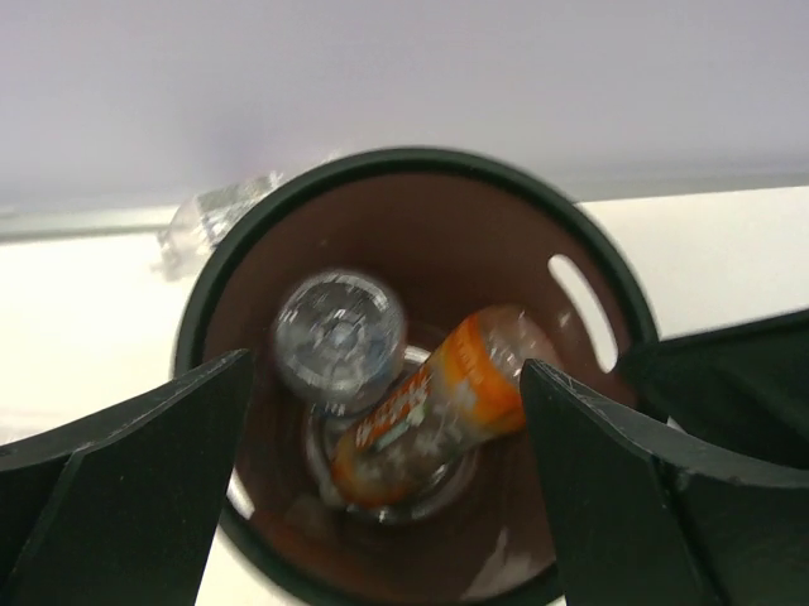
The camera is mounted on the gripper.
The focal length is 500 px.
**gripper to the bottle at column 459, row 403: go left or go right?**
right

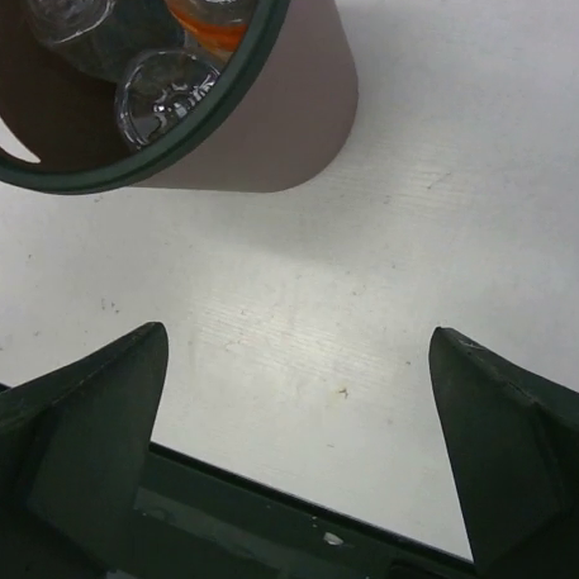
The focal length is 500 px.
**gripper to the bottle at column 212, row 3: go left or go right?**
left

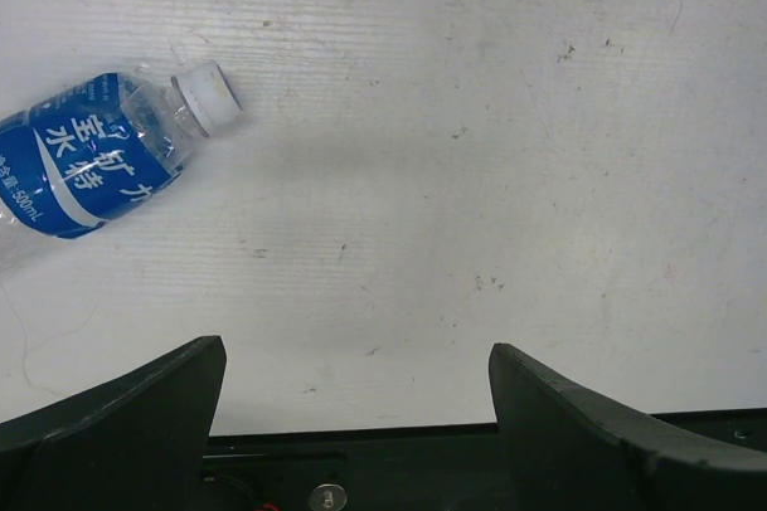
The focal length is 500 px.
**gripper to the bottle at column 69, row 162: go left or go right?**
left

